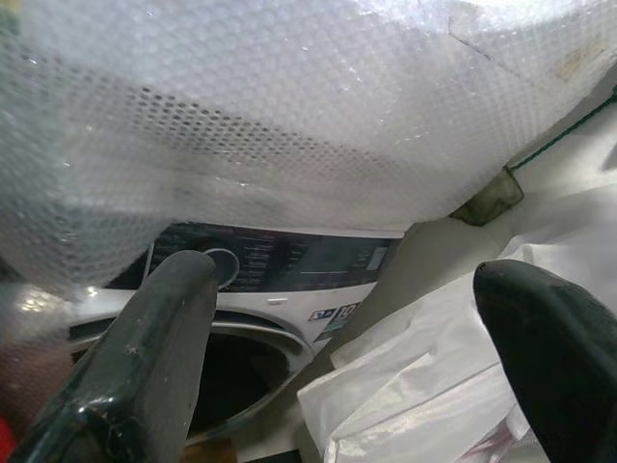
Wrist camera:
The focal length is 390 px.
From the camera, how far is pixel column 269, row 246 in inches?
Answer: 16.8 inches
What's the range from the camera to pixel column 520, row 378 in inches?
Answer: 3.2 inches
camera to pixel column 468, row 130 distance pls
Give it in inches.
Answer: 13.8 inches
